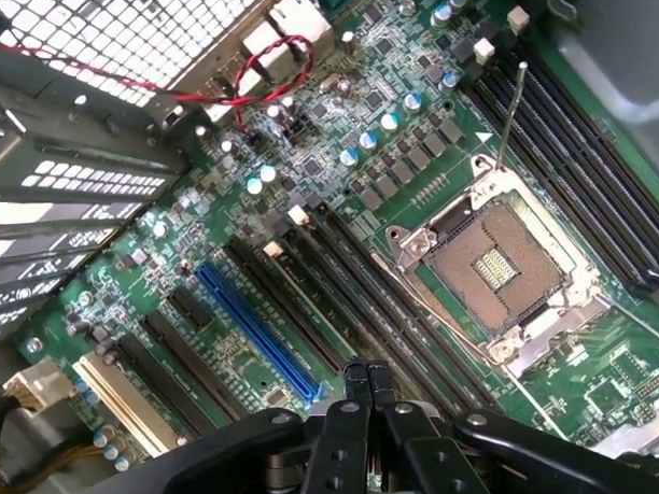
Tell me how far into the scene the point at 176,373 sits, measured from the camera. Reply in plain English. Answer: Looks like 23.4 centimeters.
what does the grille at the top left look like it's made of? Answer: Perforated metal
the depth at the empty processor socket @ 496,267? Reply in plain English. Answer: That's 21.6 centimeters.
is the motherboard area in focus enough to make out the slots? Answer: Yes, slots are clearly visible
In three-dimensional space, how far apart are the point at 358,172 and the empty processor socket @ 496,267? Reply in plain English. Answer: Close to 8.6 centimeters.
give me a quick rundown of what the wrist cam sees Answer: The camera is looking into an open computer case with a green motherboard in it. There's a square socket with a metal frame on the right, long dark slots on both sides of it, and a blue slot plus a cream-coloured one toward the lower left. A black gripper comes in from the bottom edge, and a red and black twisted wire runs across the top left.
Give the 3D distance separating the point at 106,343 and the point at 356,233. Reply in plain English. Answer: Estimated: 14.7 centimeters.
